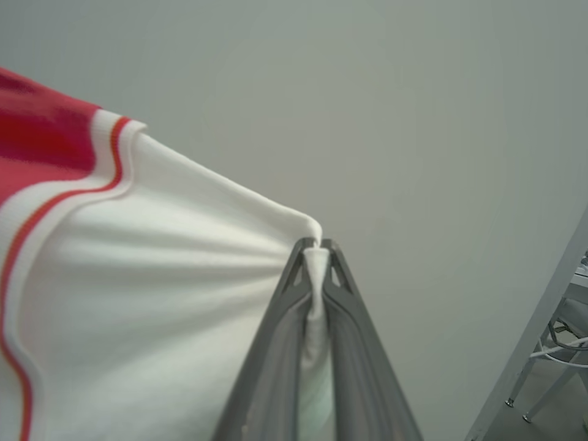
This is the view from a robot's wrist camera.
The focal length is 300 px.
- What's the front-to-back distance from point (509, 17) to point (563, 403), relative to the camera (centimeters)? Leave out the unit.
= 105.6
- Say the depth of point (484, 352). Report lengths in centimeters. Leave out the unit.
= 47.8
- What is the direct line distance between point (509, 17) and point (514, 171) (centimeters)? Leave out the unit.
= 20.5
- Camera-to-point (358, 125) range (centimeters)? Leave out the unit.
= 43.4
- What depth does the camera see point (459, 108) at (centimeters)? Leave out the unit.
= 40.7
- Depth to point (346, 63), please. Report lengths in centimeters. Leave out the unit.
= 41.5
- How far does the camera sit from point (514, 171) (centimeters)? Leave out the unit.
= 41.3
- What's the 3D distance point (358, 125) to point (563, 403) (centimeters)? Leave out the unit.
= 196.1
